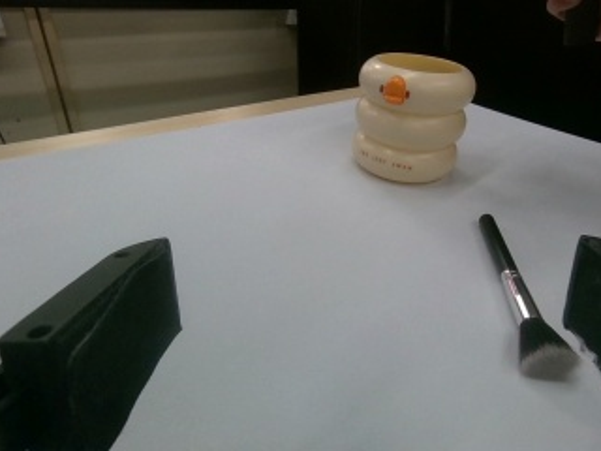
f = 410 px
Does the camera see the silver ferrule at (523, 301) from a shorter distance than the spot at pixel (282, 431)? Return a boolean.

False

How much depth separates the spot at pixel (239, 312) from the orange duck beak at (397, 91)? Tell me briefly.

Looks like 0.093 meters.

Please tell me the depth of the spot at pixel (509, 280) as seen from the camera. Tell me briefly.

Approximately 0.246 meters.

